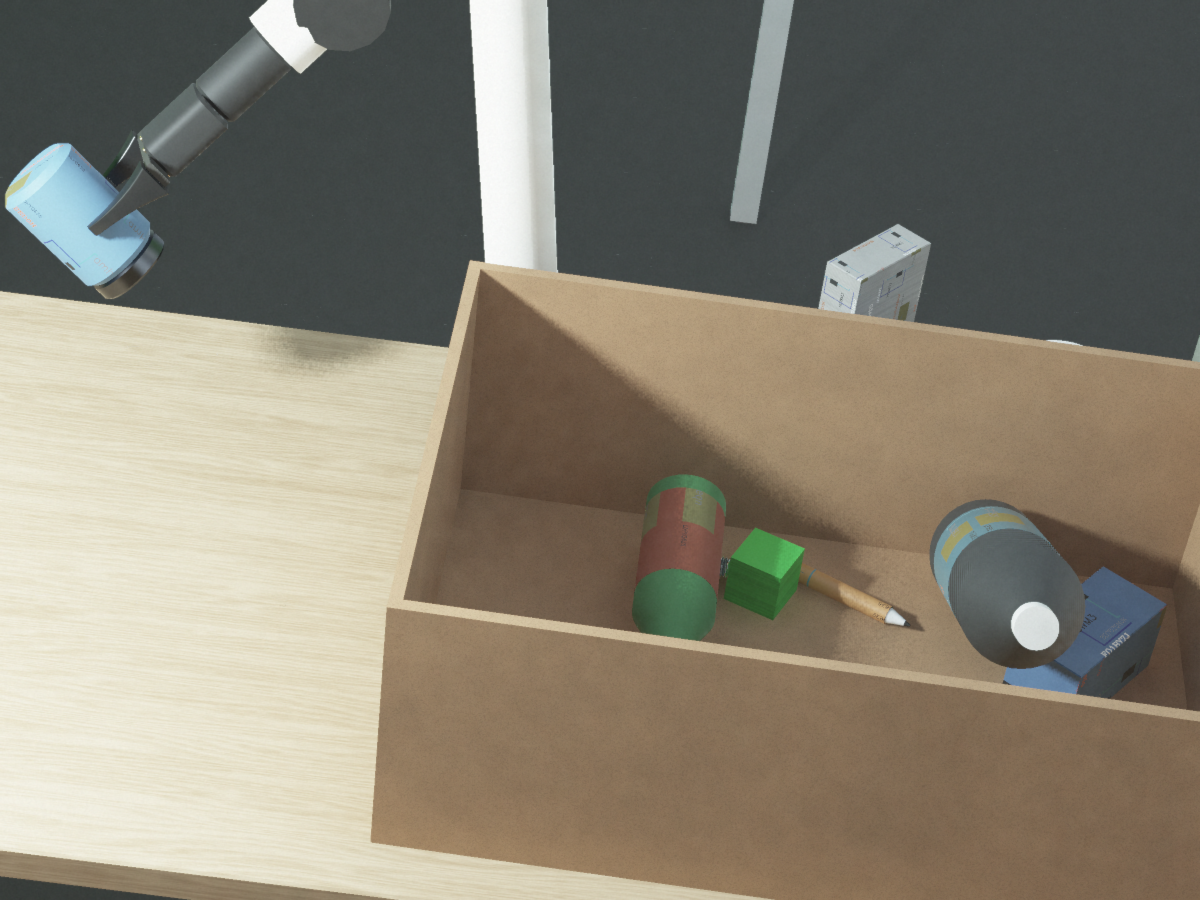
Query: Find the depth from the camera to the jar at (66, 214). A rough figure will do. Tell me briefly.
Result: Somewhere near 6 feet.
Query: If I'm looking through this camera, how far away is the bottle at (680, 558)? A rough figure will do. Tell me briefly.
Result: 6 feet from the camera.
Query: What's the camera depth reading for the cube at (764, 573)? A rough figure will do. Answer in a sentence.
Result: I'd estimate 6 feet.
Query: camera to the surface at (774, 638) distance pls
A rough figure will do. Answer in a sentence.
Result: I'd say 7 feet.
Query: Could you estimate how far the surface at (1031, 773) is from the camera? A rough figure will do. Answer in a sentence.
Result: Its depth is about 6 feet.
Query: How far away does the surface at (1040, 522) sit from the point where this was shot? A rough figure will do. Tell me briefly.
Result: Maybe 7 feet.
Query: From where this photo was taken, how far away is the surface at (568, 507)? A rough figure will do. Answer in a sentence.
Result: The camera is 7 feet from the surface at (568, 507).
